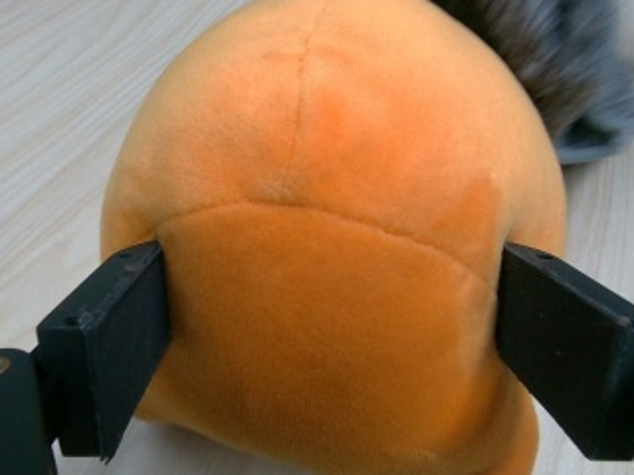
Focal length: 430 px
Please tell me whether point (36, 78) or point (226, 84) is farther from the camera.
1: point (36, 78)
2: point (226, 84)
1
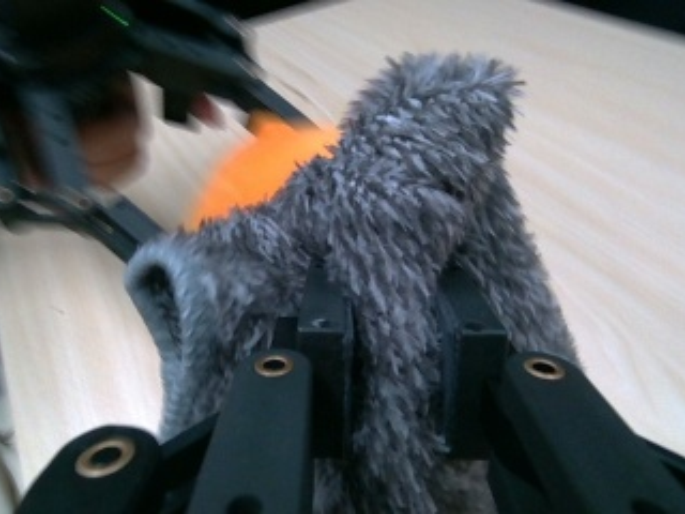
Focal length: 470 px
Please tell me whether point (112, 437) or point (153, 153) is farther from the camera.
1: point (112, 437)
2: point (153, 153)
2
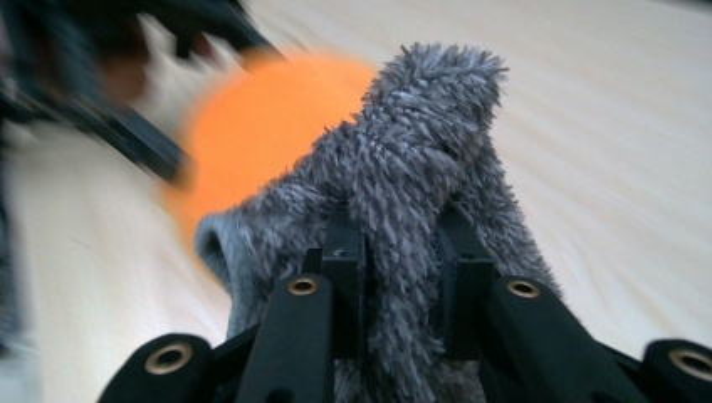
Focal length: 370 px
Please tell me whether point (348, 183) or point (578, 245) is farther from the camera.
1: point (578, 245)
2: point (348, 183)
1
